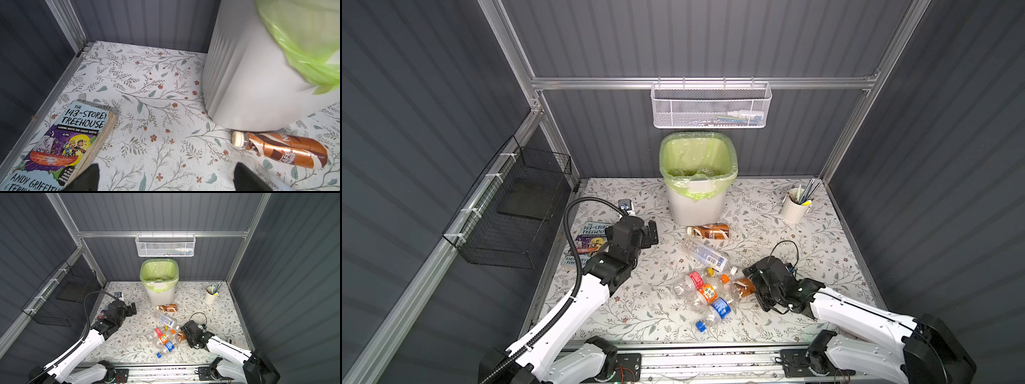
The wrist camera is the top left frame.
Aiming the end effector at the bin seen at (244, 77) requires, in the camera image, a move up.
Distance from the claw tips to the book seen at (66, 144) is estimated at 294 mm.
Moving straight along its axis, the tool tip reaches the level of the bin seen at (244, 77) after 130 mm.
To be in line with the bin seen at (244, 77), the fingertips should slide 121 mm right.
